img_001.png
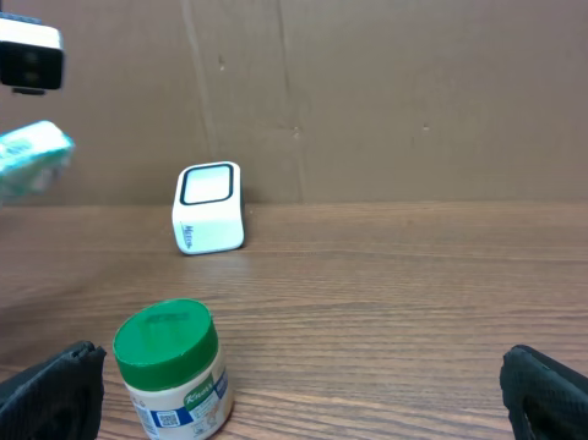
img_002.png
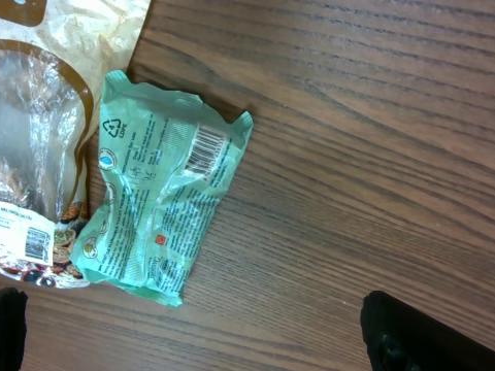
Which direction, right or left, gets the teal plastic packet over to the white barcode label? Left
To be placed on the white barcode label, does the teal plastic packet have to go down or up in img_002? Down
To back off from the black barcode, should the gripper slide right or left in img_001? Right
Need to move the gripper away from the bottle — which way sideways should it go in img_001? Right
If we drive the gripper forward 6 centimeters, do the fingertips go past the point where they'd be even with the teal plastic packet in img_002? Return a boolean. False
